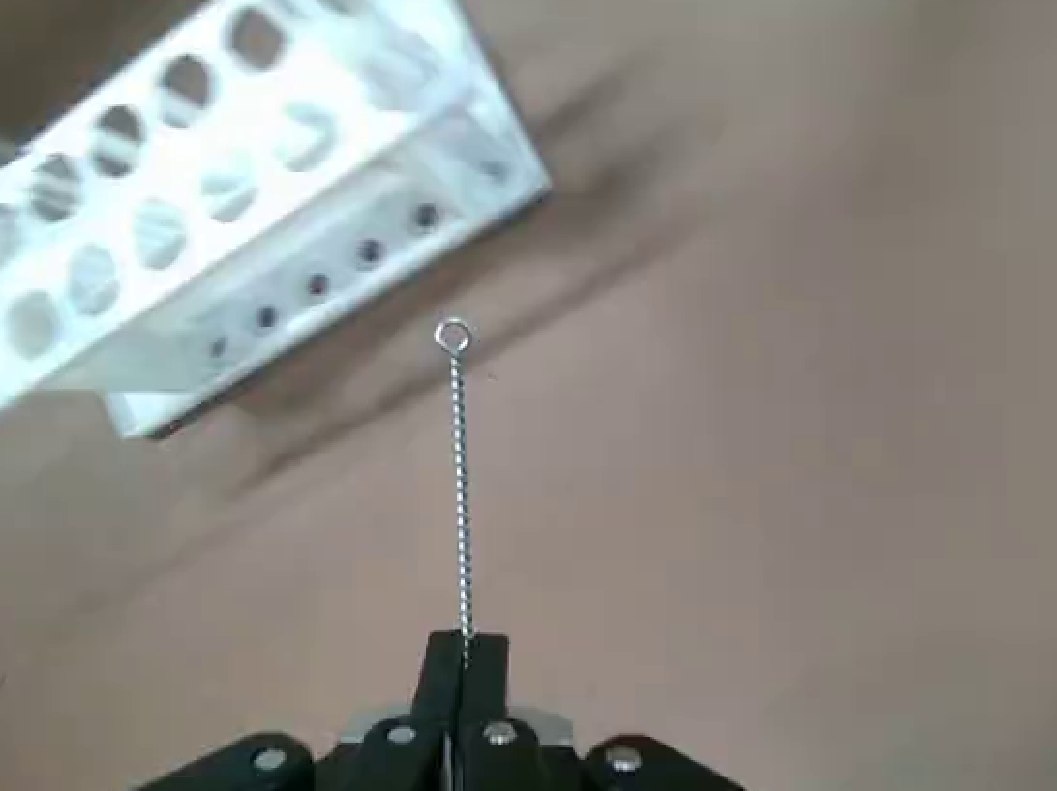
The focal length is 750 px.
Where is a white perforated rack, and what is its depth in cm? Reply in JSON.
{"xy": [314, 138], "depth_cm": 21.5}
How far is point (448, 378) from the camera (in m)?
0.304
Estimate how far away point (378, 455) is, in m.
0.313
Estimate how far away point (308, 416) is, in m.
0.321
